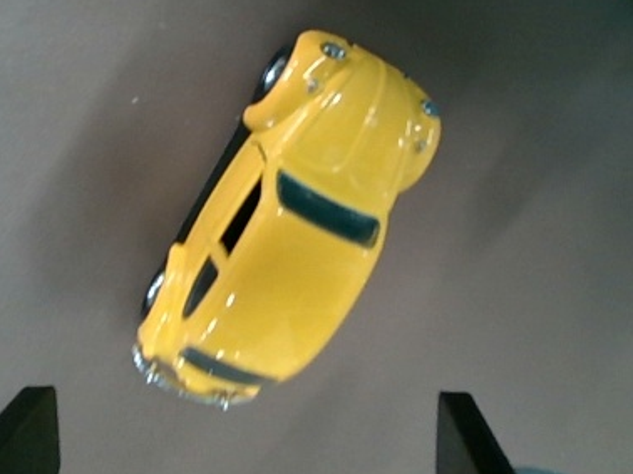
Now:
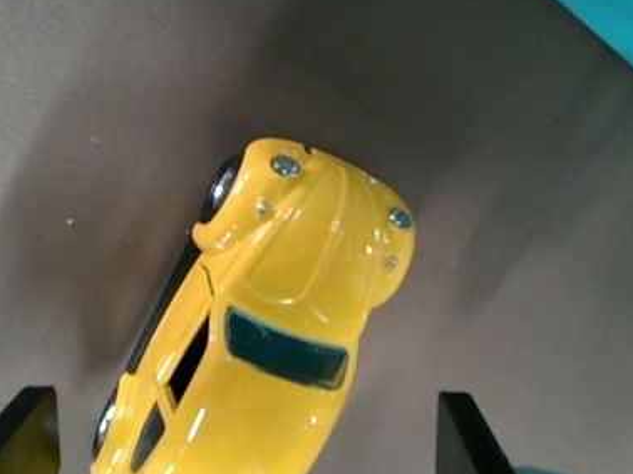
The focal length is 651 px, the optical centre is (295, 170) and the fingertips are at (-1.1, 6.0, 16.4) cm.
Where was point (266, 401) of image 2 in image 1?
[308, 253]
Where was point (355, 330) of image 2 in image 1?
[386, 204]
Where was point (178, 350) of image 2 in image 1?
[230, 212]
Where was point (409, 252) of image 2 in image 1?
[435, 140]
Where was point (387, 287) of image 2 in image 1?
[415, 168]
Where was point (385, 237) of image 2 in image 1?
[416, 124]
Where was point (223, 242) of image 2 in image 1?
[273, 119]
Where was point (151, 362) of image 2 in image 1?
[201, 229]
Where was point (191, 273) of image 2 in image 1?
[241, 151]
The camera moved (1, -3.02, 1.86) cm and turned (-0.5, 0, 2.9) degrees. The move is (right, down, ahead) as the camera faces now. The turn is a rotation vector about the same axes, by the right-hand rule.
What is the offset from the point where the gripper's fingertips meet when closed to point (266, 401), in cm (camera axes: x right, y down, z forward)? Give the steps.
Match in image 1: (308, 253)
Lens distortion: small
Corrected for the turn = (308, 253) rotated by (0.5, 0, -2.9) degrees = (312, 246)
Shift in y = 246 - 401 = -155 px
Pixels from centre = 246 - 170 = 76 px
Depth = (focal length × move down - pixels from centre × move ahead) / shift = (651 × (-3.02) - 76 × 1.86) / (-155) = (-1966.02 - 141.36) / (-155) = -2107.38 / (-155) = 13.6 cm
Right of the camera = (x - centre x) × depth / focal length = (266 - 295) × 13.6 / 651 = -0.6 cm
Down from the camera = (y - centre y) × depth / focal length = (401 - 170) × 13.6 / 651 = 4.8 cm
Offset = (right, down, depth) - fingertips = (-0.6, 4.8, 13.6) - (-1.1, 6.0, 16.4) = (0.5, -1.2, -2.8) cm
Is that point where the fingertips would close? maybe
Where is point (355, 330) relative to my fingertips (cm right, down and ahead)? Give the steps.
Match in image 1: (386, 204)
Lens distortion: small
Corrected for the turn = (386, 204) rotated by (0.5, 0, -2.9) degrees = (387, 194)
Shift in y = 194 - 330 = -136 px
Pixels from centre = 194 - 170 = 24 px
Depth = (focal length × move down - pixels from centre × move ahead) / shift = (651 × (-3.02) - 24 × 1.86) / (-136) = (-1966.02 - 44.64) / (-136) = -2010.66 / (-136) = 14.8 cm
Right of the camera = (x - centre x) × depth / focal length = (355 - 295) × 14.8 / 651 = 1.4 cm
Down from the camera = (y - centre y) × depth / focal length = (330 - 170) × 14.8 / 651 = 3.6 cm
Offset = (right, down, depth) - fingertips = (1.4, 3.6, 14.8) - (-1.1, 6.0, 16.4) = (2.5, -2.4, -1.6) cm
Is that point where the fingertips would close? no
